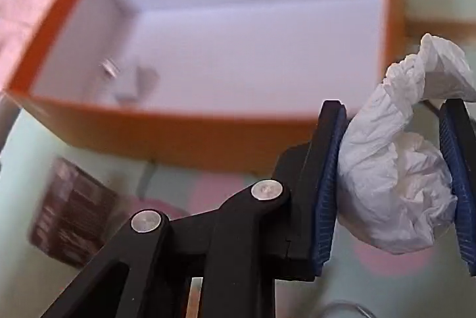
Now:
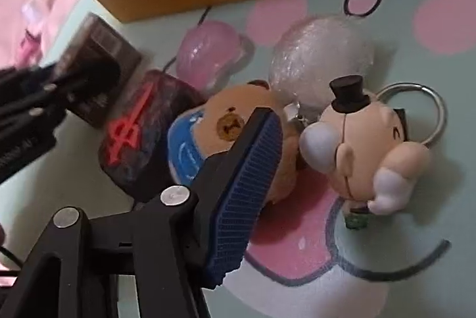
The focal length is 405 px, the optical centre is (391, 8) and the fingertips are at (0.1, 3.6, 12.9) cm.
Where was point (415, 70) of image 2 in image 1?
[354, 290]
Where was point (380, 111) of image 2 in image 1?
out of view
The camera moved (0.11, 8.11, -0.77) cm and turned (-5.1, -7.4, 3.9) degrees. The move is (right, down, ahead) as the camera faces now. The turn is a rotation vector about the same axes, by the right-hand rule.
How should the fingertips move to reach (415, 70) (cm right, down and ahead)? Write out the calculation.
Match in image 1: (354, 290)
Lens distortion: too large to triangulate
Estimated depth ~ 16.0 cm
Right of the camera = (x - centre x) * depth / focal length = (415 - 391) * 16.0 / 405 = 0.9 cm
Down from the camera = (y - centre y) * depth / focal length = (70 - 8) * 16.0 / 405 = 2.4 cm
Offset = (right, down, depth) - fingertips = (0.9, 2.4, 16.0) - (0.1, 3.6, 12.9) = (0.8, -1.2, 3.1) cm
Is that point where the fingertips would close? no
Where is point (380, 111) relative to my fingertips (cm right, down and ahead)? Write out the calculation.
Match in image 1: out of view, so can't triangulate
Estimated depth ~ 11.9 cm
Right of the camera = (x - centre x) * depth / focal length = (380 - 391) * 11.9 / 405 = -0.3 cm
Down from the camera = (y - centre y) * depth / focal length = (111 - 8) * 11.9 / 405 = 3.0 cm
Offset = (right, down, depth) - fingertips = (-0.3, 3.0, 11.9) - (0.1, 3.6, 12.9) = (-0.4, -0.6, -1.0) cm
Is that point where the fingertips would close? yes
